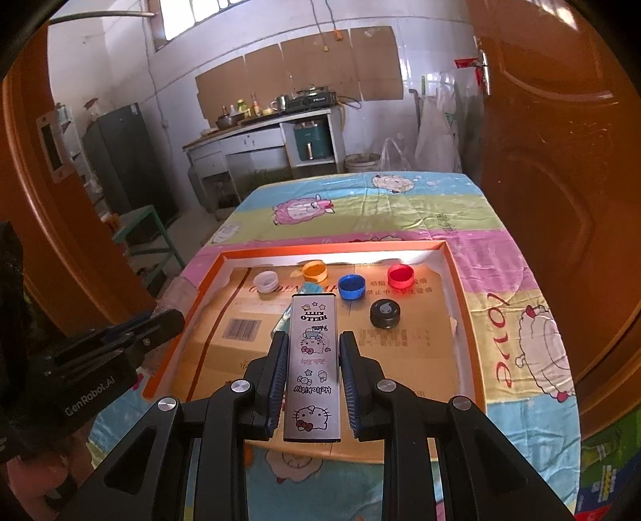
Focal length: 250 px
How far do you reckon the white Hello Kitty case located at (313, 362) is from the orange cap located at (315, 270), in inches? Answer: 7.8 inches
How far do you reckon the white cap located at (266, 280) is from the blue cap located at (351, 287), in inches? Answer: 4.2 inches
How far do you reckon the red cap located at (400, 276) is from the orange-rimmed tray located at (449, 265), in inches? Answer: 2.3 inches
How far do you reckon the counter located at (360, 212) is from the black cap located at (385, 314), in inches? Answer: 9.2 inches
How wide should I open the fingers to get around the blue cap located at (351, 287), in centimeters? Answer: 3.0 centimeters
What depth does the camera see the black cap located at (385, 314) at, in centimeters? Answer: 22.2 centimeters
